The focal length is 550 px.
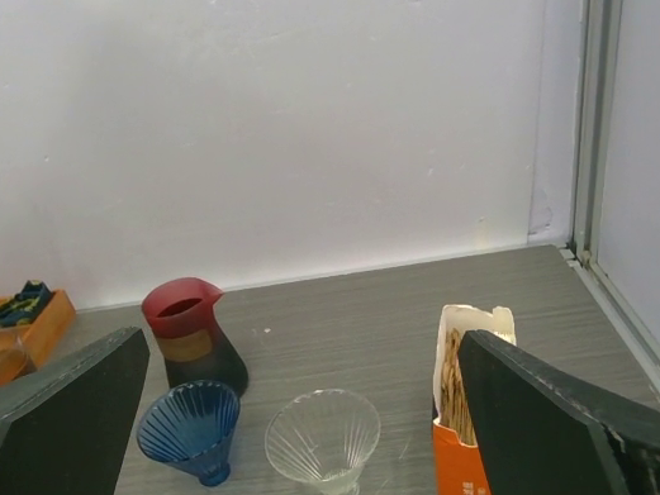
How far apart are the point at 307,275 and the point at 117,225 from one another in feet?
0.93

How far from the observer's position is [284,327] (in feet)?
2.30

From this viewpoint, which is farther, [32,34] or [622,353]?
[32,34]

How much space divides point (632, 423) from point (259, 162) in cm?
68.3

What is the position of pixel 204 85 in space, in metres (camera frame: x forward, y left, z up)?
(0.688, 0.157, 0.202)

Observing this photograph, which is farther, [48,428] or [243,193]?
[243,193]

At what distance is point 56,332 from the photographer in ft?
2.51

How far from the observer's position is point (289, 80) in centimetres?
68.6

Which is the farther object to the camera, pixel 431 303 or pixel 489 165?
pixel 489 165

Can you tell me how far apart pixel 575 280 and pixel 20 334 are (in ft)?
2.39

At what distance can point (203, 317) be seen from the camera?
21.68 inches

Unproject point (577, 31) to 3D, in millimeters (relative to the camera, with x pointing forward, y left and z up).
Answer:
(659, -288, 252)

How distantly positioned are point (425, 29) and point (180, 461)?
1.765ft

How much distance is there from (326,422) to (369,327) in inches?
8.21

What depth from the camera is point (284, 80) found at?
68.6 centimetres

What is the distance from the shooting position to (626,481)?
0.240 ft

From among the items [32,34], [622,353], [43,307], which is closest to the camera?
[622,353]

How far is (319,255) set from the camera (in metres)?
0.80

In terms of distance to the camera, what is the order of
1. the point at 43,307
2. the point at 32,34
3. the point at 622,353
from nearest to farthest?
the point at 622,353 < the point at 32,34 < the point at 43,307

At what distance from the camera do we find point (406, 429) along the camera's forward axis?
52.5cm

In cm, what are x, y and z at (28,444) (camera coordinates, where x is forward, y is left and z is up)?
(8.6, 5.0, -3.2)

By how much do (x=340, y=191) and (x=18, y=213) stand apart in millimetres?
463

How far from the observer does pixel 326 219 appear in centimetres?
77.5
